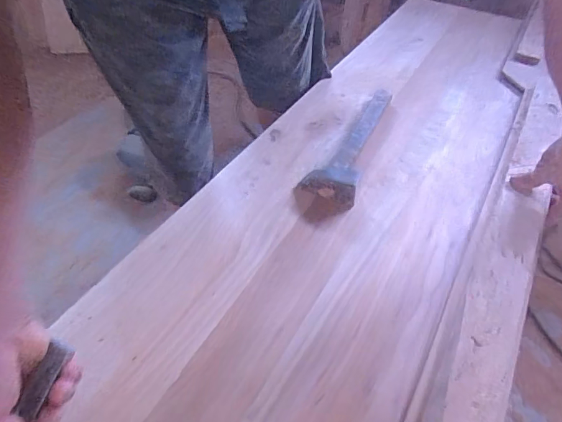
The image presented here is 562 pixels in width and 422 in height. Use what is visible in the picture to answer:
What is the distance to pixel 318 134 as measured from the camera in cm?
74.4

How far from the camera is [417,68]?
3.031 feet

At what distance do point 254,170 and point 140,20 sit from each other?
26.3cm

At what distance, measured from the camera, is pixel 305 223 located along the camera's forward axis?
23.21 inches

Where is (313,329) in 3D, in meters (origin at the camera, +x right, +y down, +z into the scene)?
(0.038, 0.137, 0.475)

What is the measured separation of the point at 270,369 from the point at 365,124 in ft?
1.531

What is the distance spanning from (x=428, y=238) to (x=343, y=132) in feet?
0.864

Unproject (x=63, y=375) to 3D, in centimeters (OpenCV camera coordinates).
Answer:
(-19.3, 14.6, 36.4)

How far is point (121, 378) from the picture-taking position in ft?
1.418

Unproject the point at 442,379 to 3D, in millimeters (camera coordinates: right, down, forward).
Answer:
(166, 174, 422)

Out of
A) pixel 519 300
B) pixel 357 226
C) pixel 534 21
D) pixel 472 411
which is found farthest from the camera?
pixel 534 21

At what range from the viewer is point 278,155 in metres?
0.687

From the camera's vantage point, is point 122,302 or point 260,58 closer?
point 122,302

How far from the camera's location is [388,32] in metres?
1.071

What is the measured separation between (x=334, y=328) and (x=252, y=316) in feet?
0.321

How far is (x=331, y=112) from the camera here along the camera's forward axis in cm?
78.9

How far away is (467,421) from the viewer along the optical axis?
1.301 feet

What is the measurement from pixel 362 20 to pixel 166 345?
5.641 feet

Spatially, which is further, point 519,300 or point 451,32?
point 451,32

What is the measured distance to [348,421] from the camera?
0.412 meters

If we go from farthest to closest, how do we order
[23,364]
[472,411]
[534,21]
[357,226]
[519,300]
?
1. [534,21]
2. [357,226]
3. [519,300]
4. [472,411]
5. [23,364]

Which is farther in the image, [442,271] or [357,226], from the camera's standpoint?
[357,226]

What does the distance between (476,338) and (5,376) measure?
45.9cm
